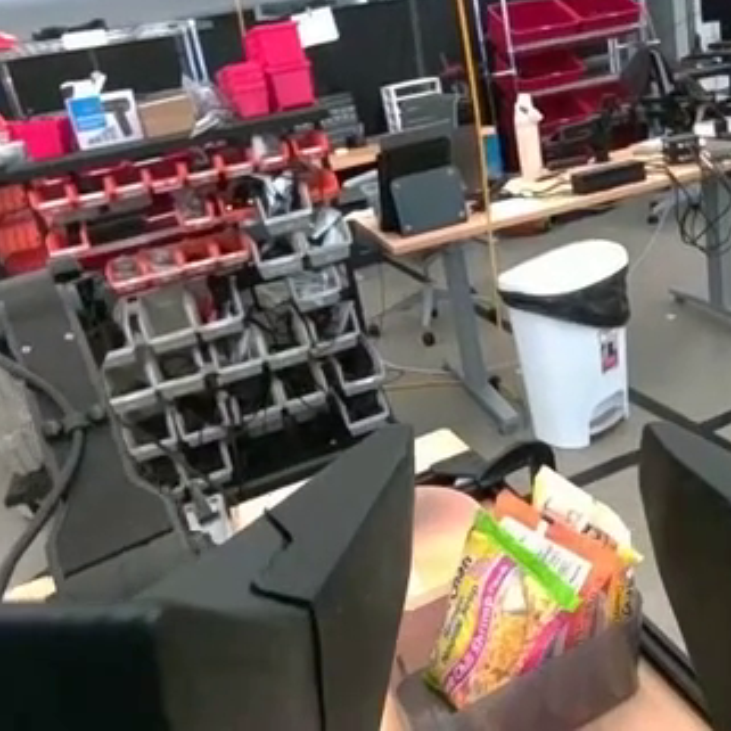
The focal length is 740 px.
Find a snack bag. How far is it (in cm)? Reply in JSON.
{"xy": [513, 597], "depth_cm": 54.2}
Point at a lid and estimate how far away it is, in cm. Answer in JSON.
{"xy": [570, 267], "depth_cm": 238.5}
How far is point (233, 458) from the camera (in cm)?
237.5
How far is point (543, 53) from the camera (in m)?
5.209
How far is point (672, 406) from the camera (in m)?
2.653
